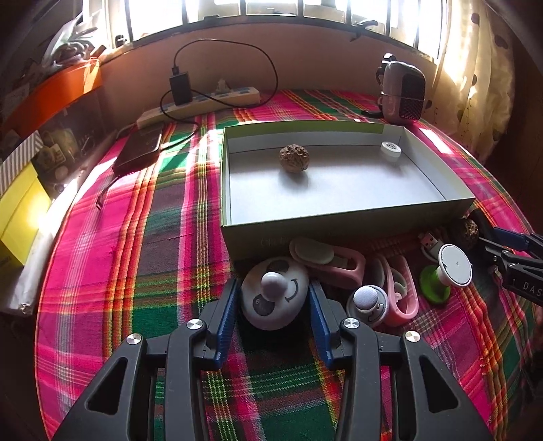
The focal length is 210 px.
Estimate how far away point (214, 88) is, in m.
0.411
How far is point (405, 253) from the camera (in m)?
0.140
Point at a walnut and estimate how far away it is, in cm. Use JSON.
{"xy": [293, 156], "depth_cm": 18.4}
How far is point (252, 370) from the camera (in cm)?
9.7
